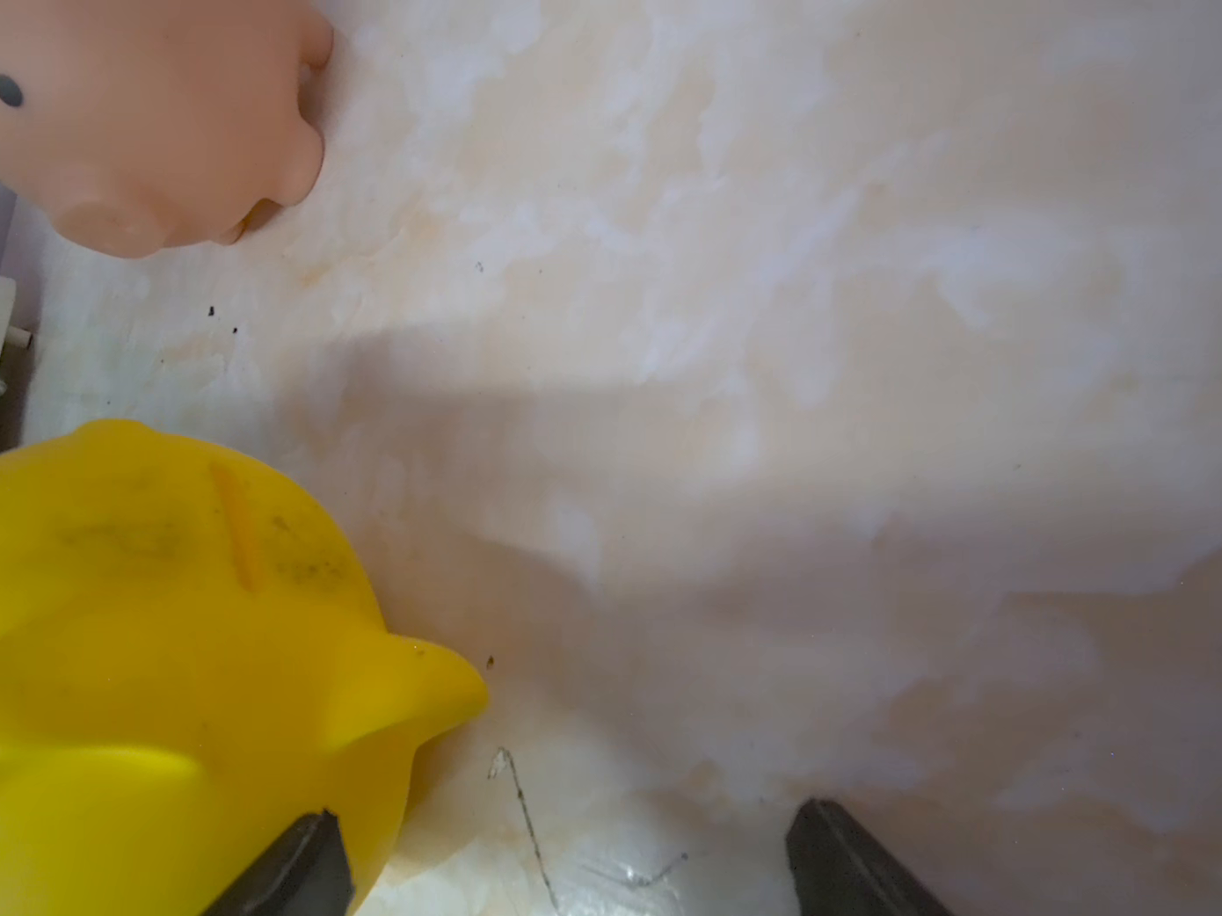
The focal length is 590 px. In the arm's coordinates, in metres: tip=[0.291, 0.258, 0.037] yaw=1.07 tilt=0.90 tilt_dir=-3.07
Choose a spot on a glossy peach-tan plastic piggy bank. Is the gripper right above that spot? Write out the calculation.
Glossy peach-tan plastic piggy bank: pixel (124, 107)
Spot straight below the gripper: (650, 813)
Error right in the picture ≈ -0.125 m
Error up in the picture ≈ 0.170 m
Picture right, in the arm's axes = (cos(yaw), sin(yaw)) = (cos(1.07), sin(1.07)) = (0.480, 0.877)
Picture up, in the arm's axes = (-sin(yaw), cos(yaw)) = (-0.877, 0.480)
Move = error right × picture right + error up × picture up = -0.125 × (0.480, 0.877) + 0.170 × (-0.877, 0.480) = (-0.209, -0.028) m
New position = tip + move = (0.291, 0.258) + (-0.209, -0.028) = (0.082, 0.230) m
Length of the move = √((-0.209)² + (-0.028)²) = 0.211 m
Lined up (within 0.02 m)? 0.211 ≥ 0.02, so no
